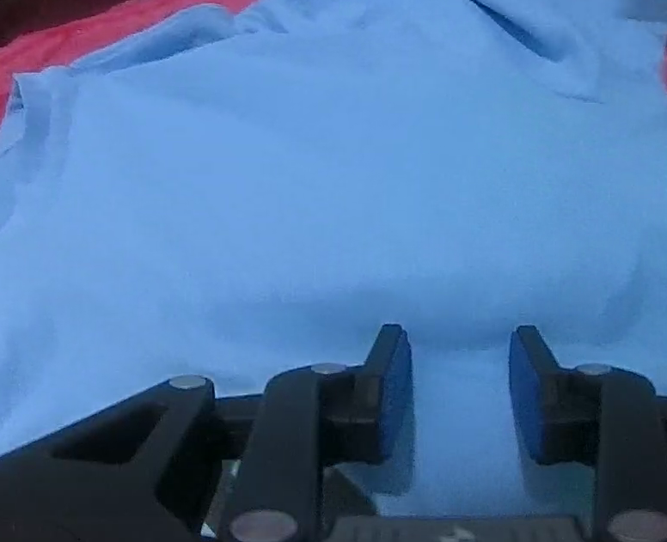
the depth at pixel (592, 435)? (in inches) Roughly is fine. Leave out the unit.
4
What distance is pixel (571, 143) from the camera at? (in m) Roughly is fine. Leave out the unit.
0.17
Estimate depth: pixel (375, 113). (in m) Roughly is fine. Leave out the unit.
0.19
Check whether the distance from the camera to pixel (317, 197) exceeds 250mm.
no
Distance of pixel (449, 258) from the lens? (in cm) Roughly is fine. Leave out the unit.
16
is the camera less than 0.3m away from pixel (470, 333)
yes
